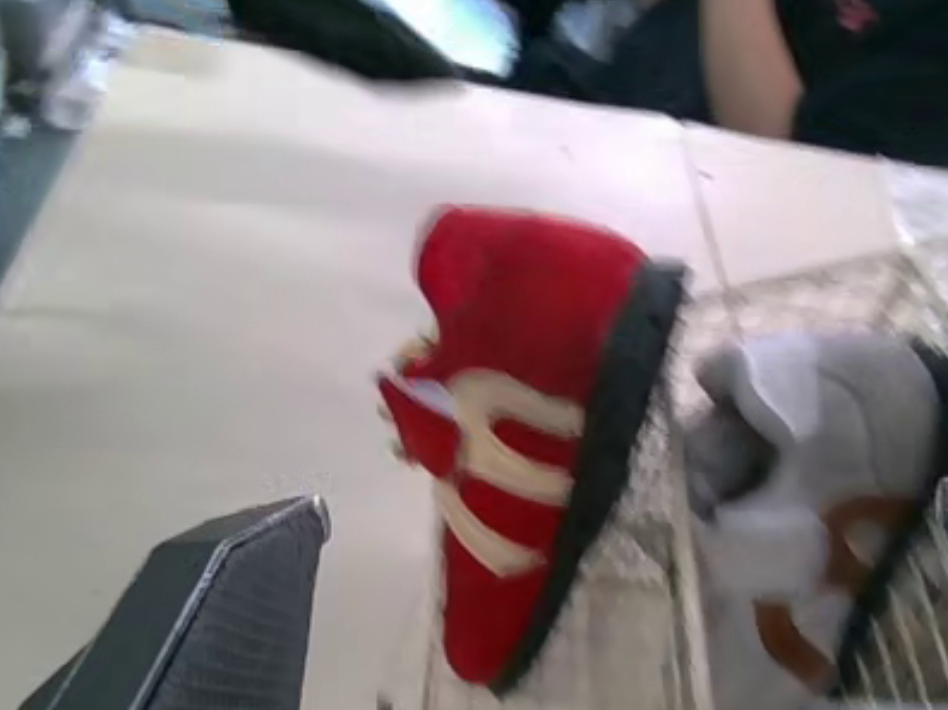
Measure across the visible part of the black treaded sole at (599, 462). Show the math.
Actual size: about 12.1 cm
Opposite edges: (527, 674), (668, 261)
Size in pixels = sqrt((668 - 527)^2 + (674 - 261)^2) = 436 px
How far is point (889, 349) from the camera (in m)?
0.242
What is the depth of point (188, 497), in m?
0.390
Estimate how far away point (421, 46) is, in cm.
28.6
